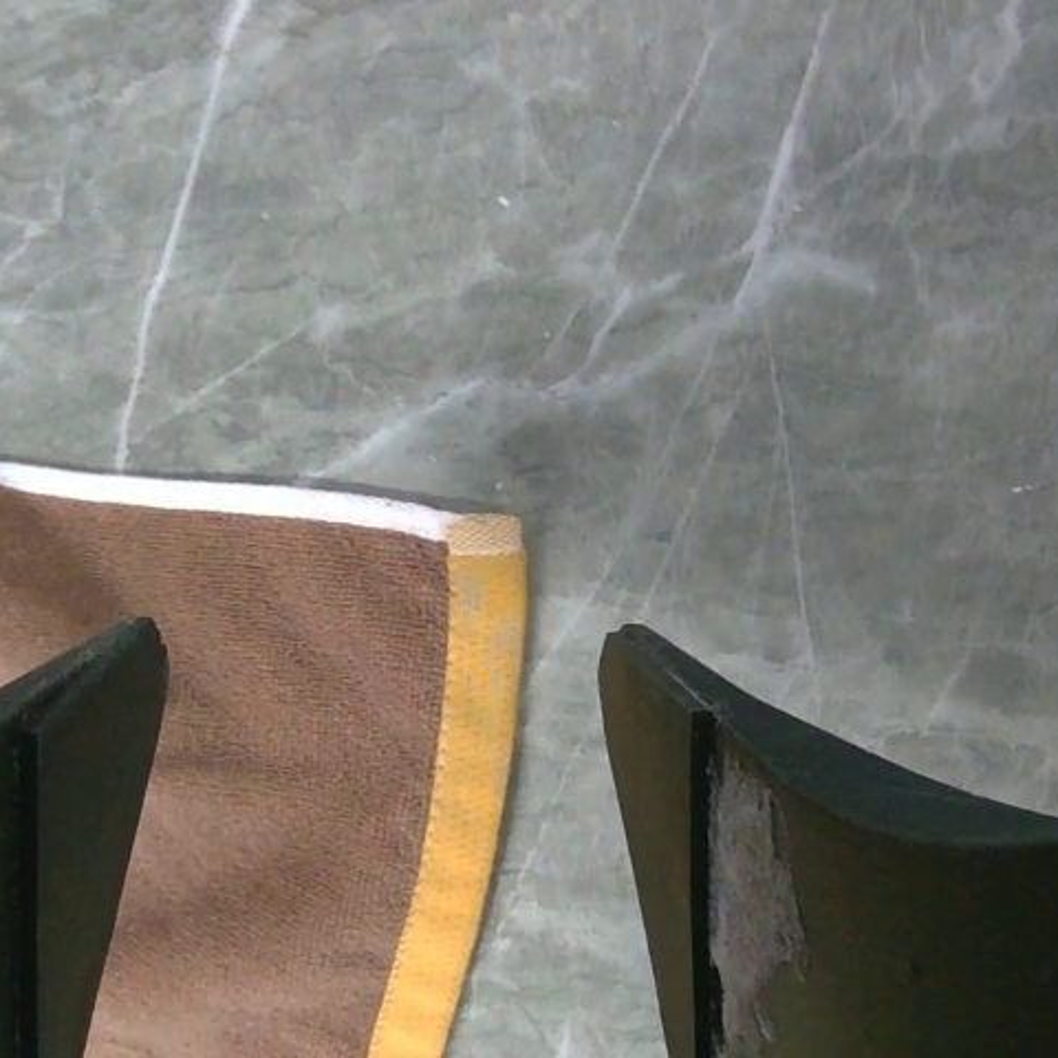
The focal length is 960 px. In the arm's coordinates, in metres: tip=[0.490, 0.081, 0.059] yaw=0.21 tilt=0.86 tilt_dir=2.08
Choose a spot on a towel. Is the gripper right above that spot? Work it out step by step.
Towel: pixel (217, 640)
Going straight down, the gripper lands at: (465, 604)
Offset right in the image: about -0.059 m
Offset up in the image: about -0.011 m
Image right, in the arm's axes = (cos(yaw), sin(yaw)) = (cos(0.21), sin(0.21)) = (0.978, 0.208)
Image up, in the arm's axes = (-sin(yaw), cos(yaw)) = (-0.208, 0.978)
Move = offset right * image right + offset up * image up = -0.059 * (0.978, 0.208) + (-0.011) * (-0.208, 0.978) = (-0.055, -0.023) m
Target = tip + move = (0.490, 0.081) + (-0.055, -0.023) = (0.435, 0.058) m
Distance to move = sqrt((-0.055)^2 + (-0.023)^2) = 0.060 m
Lined up (within 0.02 m)? 0.060 >= 0.02, so no
